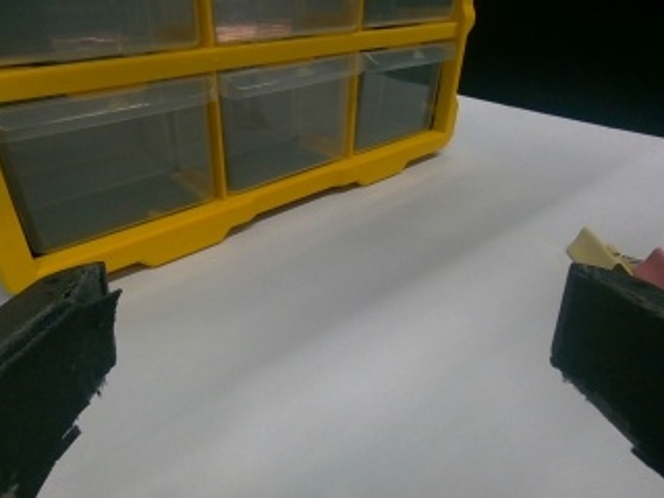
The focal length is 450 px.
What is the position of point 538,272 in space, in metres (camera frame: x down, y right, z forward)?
(0.015, 0.129, 0.294)

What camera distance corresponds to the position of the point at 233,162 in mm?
296

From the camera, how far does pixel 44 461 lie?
0.065 metres

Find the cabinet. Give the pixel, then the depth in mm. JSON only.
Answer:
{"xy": [167, 233], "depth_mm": 269}

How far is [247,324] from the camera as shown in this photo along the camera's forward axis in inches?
9.32

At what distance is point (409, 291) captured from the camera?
0.270 m

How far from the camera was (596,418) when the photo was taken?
0.666 feet

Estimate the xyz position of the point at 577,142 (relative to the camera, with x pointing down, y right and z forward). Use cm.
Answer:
(-11.5, 26.3, 50.6)

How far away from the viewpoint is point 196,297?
25.2 centimetres

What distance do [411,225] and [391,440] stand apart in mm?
182

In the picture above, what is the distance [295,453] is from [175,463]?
47 millimetres

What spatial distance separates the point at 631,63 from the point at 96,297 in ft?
2.133

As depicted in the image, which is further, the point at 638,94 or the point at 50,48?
the point at 638,94

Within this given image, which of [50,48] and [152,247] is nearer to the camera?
[50,48]

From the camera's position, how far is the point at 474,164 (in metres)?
0.439

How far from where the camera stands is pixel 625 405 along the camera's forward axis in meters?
0.075

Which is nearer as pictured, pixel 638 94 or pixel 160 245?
pixel 160 245

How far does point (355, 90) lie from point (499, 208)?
5.69 inches
